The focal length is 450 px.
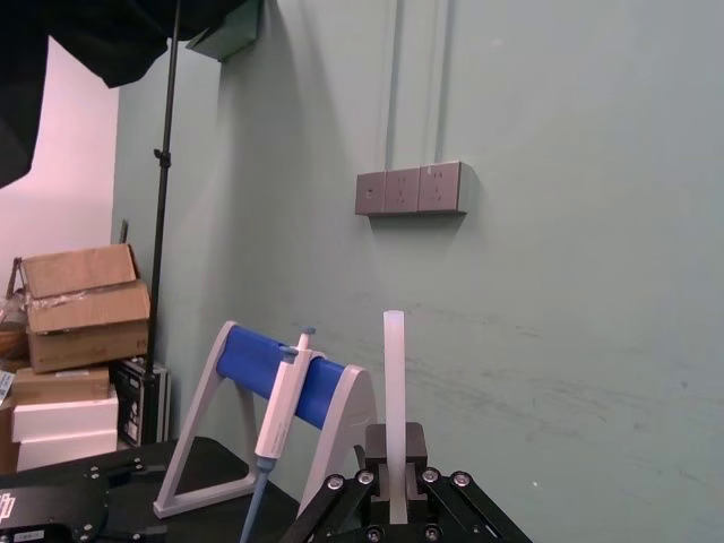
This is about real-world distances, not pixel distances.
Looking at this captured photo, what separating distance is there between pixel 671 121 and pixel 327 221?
70.3cm

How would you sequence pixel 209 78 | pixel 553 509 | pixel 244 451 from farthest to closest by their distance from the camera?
pixel 209 78 → pixel 244 451 → pixel 553 509

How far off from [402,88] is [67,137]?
7.093 feet

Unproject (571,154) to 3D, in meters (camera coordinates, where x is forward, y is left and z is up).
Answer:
(0.673, -0.312, 0.189)

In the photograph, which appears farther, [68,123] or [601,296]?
[68,123]

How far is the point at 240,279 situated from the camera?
4.470 feet

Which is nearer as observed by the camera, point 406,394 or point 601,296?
point 601,296

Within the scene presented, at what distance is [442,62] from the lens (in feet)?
2.790

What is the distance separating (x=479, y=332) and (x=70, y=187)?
7.926ft

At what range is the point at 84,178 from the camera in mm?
2362

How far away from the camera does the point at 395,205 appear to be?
0.874 metres

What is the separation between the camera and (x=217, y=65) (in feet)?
5.029

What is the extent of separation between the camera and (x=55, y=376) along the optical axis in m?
1.607

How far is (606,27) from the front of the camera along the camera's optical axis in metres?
0.644

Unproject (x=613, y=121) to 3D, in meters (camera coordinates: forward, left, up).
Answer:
(0.633, -0.354, 0.225)

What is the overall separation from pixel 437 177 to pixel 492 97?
164 mm

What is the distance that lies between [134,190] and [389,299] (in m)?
1.804

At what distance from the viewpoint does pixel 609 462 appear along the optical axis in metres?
0.618

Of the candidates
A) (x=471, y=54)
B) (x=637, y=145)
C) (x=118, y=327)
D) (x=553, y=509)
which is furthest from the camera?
(x=118, y=327)

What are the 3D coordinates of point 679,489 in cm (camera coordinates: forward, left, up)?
(56.1, -39.7, -26.8)

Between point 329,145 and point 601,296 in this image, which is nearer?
point 601,296

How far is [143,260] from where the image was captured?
204.9 centimetres

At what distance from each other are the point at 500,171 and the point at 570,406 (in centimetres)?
39.3
